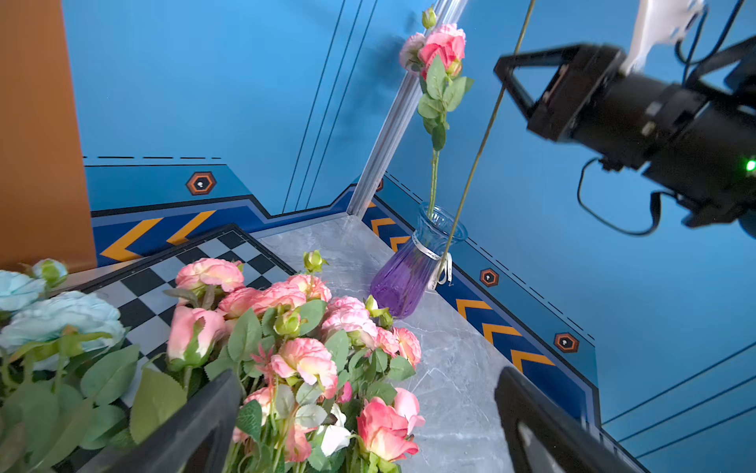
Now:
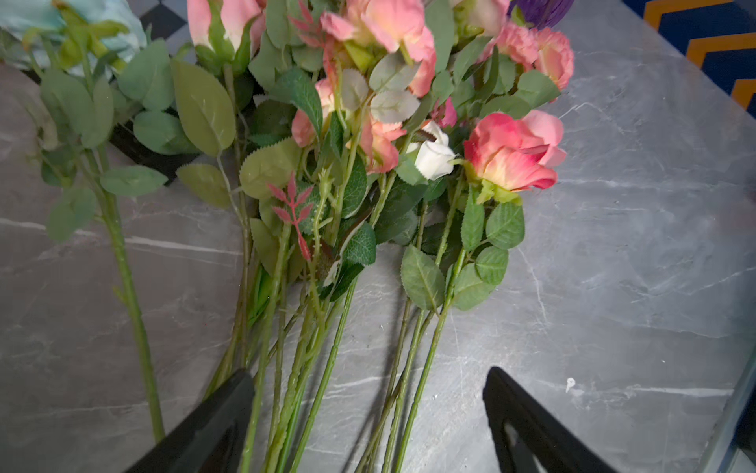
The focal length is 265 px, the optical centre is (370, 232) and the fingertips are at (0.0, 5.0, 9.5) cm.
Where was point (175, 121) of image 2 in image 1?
[118, 412]
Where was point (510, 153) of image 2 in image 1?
[385, 432]
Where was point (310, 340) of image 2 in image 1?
out of view
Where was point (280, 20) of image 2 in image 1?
[239, 341]
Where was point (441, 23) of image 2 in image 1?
[340, 344]
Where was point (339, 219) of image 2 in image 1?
out of view
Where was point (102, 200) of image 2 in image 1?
out of view
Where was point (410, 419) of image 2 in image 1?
out of view
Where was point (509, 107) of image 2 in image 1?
[384, 389]
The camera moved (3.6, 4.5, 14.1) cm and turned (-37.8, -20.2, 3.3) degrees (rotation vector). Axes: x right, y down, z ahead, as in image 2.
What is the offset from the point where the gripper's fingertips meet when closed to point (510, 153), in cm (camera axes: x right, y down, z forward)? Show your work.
Match in image 1: (385, 432)
Lens distortion: small, but non-square pixels can throw off triangulation
Depth by eye ≈ 21.3 cm
Right of the camera ≈ 11.3 cm
Down from the camera ≈ -6.0 cm
Offset = (right, down, depth) − fingertips = (11.3, -6.0, 21.3) − (0.0, 5.0, 9.5) = (11.3, -11.0, 11.8) cm
Is that point where the fingertips would close? no
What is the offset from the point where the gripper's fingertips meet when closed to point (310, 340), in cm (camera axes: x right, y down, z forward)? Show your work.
Match in image 1: out of view, so can't triangulate
Depth by eye ≈ 18.6 cm
Right of the camera ≈ -4.2 cm
Down from the camera ≈ 7.1 cm
Offset = (right, down, depth) − fingertips = (-4.2, 7.1, 18.6) − (0.0, 5.0, 9.5) = (-4.2, 2.1, 9.1) cm
Is that point where the fingertips would close? no
